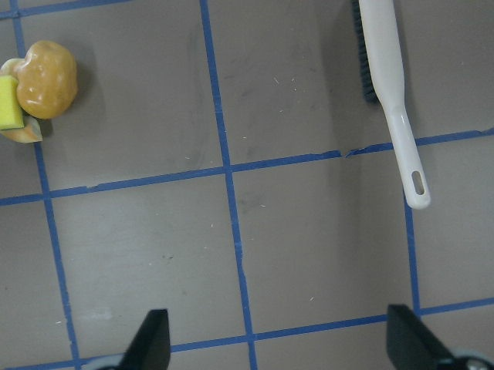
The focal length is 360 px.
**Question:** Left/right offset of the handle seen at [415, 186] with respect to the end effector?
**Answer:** right: 17.6 centimetres

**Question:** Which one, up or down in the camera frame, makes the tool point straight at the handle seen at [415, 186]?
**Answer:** up

